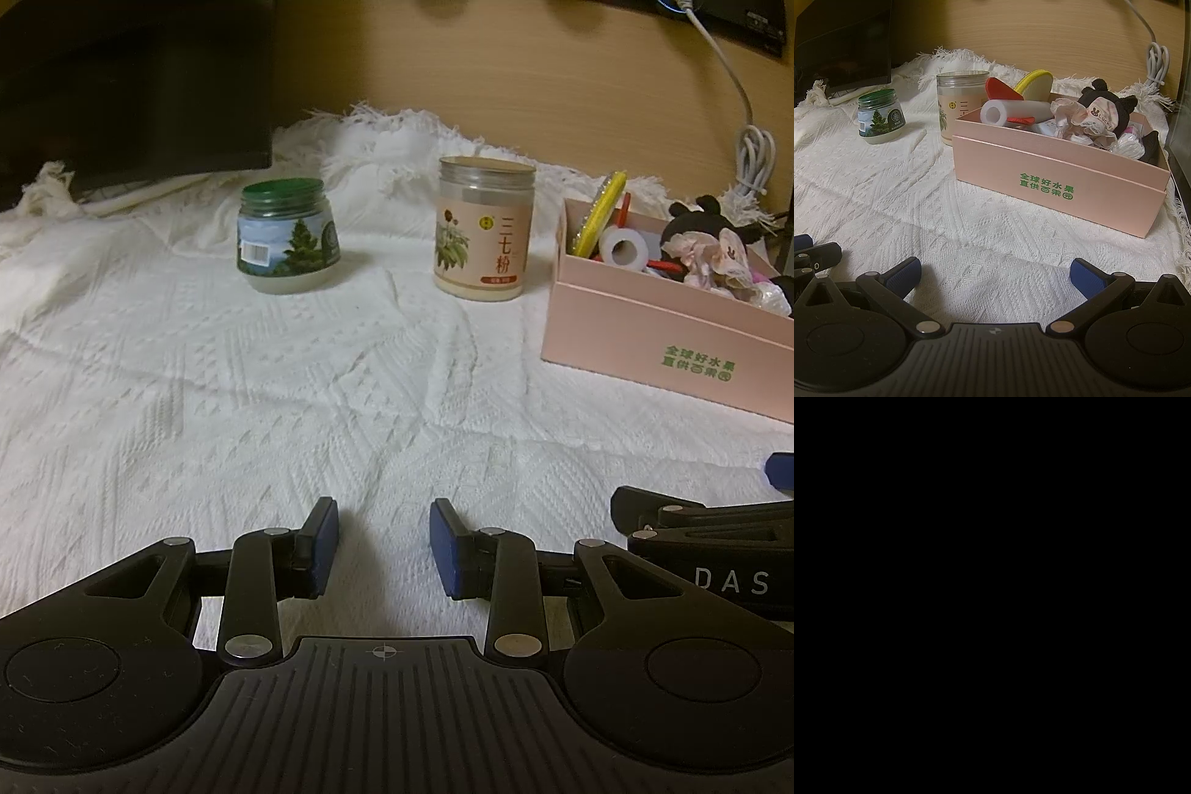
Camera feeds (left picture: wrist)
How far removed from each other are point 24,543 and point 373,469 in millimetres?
164

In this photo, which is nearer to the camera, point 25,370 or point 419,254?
point 25,370

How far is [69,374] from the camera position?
0.252 meters

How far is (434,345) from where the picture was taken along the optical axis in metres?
0.273

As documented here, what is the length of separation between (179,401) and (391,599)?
0.514ft

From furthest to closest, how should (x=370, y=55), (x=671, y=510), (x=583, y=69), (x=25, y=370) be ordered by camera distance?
1. (x=370, y=55)
2. (x=583, y=69)
3. (x=25, y=370)
4. (x=671, y=510)

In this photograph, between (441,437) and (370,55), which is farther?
(370,55)

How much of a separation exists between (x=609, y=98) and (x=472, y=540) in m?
0.475

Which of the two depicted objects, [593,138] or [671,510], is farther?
[593,138]

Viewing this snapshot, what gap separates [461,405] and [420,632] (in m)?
0.120

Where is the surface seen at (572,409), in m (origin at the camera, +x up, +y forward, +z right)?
(-0.006, 0.224, 0.091)

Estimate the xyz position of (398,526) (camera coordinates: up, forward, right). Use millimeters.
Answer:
(-48, 166, 1)

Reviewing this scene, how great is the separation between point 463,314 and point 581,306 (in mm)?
95

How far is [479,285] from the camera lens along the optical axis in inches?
12.53

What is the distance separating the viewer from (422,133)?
1.368 ft

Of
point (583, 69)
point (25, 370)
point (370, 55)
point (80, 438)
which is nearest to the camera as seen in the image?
point (80, 438)

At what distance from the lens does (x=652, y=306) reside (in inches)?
8.41

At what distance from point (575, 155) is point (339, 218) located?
0.261 m

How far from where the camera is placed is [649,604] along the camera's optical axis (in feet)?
0.212

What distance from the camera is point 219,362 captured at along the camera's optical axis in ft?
0.844

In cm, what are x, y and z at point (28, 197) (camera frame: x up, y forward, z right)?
(31.0, 47.6, -55.5)

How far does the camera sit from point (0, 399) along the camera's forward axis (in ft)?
0.747

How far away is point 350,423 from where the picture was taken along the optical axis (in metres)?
0.212
